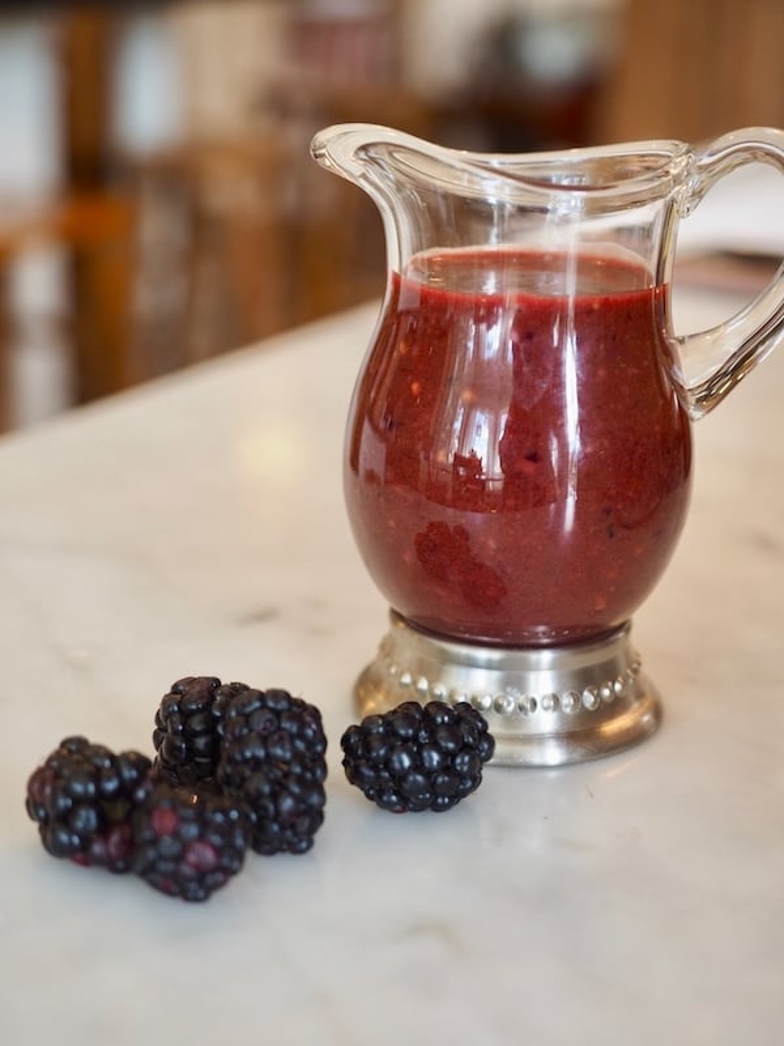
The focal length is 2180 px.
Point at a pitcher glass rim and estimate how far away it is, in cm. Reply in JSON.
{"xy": [507, 168], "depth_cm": 38.7}
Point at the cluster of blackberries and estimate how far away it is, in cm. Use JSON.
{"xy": [242, 782], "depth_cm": 35.7}
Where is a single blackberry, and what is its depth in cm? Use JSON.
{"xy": [275, 768], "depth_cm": 35.8}
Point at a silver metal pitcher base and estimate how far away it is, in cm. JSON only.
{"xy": [522, 691], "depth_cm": 40.0}
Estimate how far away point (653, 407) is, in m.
0.39
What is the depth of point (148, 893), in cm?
35.4
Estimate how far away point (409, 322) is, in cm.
39.4
